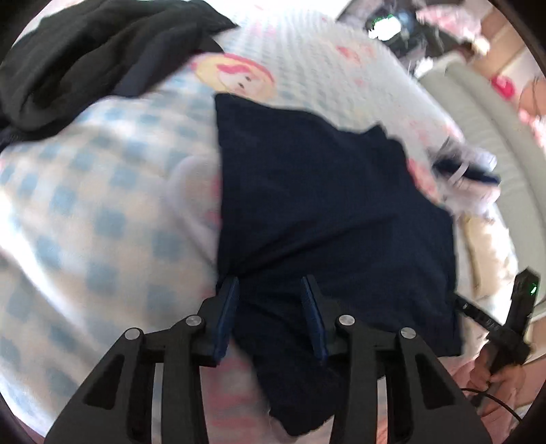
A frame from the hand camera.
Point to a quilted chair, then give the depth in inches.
No quilted chair in this image.
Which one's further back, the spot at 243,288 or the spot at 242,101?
spot at 242,101
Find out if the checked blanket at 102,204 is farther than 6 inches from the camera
No.
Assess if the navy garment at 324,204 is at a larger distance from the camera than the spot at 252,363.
Yes.
